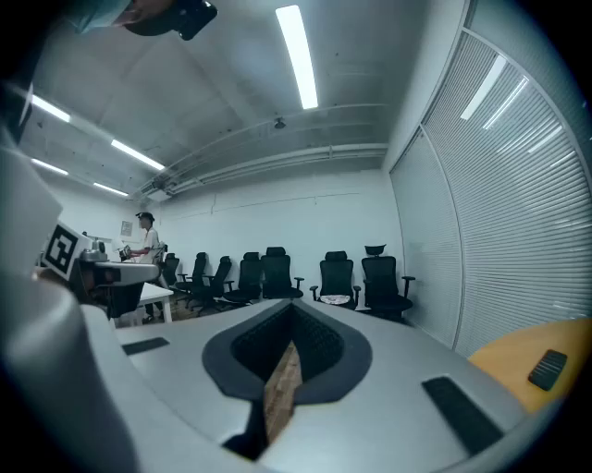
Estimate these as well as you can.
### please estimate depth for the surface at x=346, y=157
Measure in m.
2.13

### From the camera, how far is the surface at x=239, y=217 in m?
2.83

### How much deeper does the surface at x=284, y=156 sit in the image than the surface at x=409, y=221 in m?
0.56

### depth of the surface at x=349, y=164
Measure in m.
2.45

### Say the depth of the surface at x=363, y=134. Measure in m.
2.27

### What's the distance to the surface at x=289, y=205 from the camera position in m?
2.60

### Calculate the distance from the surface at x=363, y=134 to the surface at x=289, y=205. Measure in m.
2.07

